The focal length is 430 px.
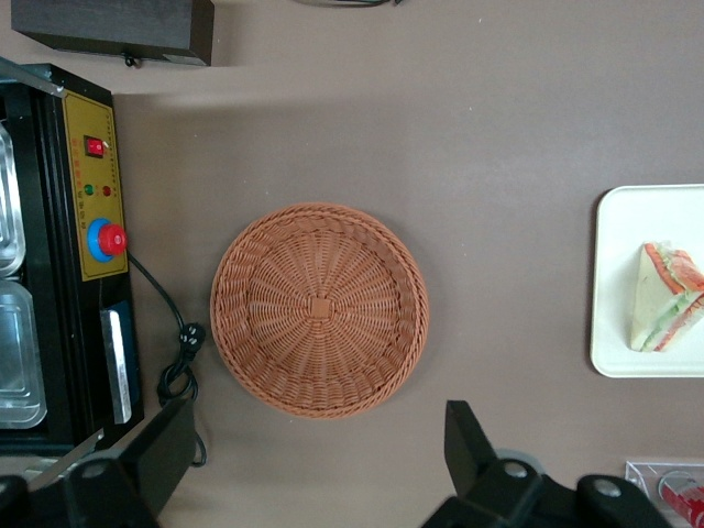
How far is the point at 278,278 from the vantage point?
1.980ft

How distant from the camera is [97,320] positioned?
54.8 cm

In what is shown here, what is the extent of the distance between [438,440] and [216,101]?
1.923 feet

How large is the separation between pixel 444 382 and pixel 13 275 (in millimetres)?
587

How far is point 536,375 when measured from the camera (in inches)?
24.14

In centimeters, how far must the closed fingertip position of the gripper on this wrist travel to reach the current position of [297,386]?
47.0

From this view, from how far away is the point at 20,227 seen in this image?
1.674 feet

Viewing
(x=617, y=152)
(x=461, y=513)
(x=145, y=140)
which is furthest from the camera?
(x=145, y=140)

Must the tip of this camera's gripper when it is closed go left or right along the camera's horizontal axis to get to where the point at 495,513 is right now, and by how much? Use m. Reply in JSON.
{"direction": "right", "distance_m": 0.040}

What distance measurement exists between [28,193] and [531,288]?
646 mm

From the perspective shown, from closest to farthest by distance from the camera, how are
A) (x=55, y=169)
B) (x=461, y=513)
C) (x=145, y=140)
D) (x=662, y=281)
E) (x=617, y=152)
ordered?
(x=461, y=513)
(x=55, y=169)
(x=662, y=281)
(x=617, y=152)
(x=145, y=140)

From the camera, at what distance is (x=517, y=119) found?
570 millimetres

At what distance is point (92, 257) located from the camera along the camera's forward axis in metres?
0.538

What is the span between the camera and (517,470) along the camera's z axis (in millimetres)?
102

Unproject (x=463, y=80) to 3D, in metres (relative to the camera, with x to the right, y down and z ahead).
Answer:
(0.146, -0.253, 0.569)

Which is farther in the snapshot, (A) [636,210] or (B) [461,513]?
(A) [636,210]

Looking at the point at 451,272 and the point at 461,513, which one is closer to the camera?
the point at 461,513

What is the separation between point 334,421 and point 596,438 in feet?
1.261

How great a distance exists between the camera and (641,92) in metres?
0.556

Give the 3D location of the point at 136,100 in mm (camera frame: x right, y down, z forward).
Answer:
(-309, -240, 601)

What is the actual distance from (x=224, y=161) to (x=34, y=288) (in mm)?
283

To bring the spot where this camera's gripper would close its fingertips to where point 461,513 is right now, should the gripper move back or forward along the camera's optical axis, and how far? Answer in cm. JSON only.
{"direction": "back", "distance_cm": 8.1}

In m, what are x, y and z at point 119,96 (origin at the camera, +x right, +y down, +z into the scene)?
(-0.334, -0.246, 0.601)

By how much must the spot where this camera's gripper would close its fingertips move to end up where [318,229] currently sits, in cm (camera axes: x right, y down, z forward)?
(-3.8, -10.8, 42.2)

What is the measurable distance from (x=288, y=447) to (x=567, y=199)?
0.542 metres

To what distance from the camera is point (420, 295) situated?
549mm
